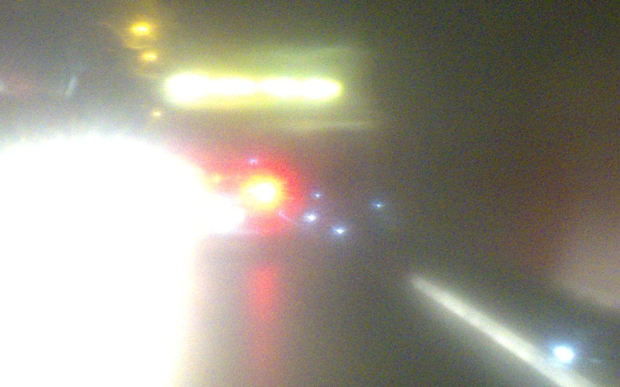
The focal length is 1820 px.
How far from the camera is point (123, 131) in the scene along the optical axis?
251 feet

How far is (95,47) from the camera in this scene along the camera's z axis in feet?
250

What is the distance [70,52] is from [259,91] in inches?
319

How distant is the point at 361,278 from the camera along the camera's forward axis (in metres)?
77.1

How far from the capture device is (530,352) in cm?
1391

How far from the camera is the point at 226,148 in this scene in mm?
76955

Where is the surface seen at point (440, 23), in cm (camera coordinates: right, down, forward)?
(551, -716, 7684)

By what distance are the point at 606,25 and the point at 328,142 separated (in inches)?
2307

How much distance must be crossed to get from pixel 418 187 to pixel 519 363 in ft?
209

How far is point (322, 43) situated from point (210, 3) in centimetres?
503

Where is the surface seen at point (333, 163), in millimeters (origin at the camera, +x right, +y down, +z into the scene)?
(1017, -1296, 77164)

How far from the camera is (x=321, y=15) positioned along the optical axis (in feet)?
252

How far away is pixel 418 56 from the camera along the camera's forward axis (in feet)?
253

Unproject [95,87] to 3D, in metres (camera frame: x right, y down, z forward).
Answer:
(-9.03, -4.43, 76.34)

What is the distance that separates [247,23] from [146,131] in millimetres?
6212

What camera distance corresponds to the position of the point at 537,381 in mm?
12228

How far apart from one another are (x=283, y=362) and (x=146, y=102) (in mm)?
12373

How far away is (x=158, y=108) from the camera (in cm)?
7669
